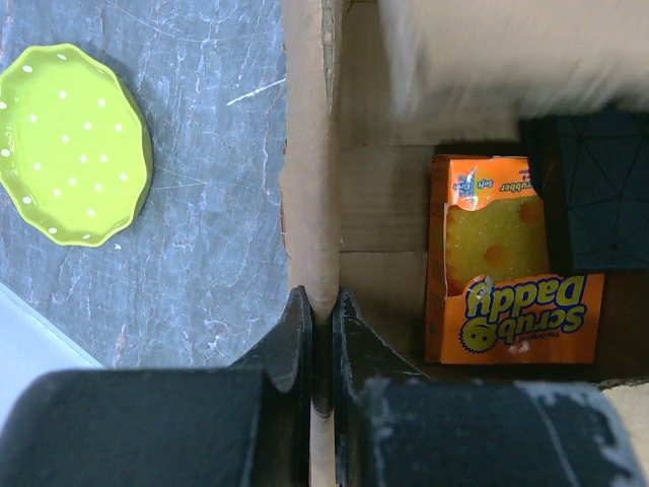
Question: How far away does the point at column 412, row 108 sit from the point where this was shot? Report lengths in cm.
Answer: about 26.5cm

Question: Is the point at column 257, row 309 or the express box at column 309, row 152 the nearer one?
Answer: the express box at column 309, row 152

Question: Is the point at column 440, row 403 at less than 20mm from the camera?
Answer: no

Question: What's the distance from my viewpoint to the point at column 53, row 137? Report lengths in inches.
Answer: about 16.1in

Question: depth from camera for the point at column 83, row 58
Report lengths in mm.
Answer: about 363mm

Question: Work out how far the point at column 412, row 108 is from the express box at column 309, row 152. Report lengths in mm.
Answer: about 179mm

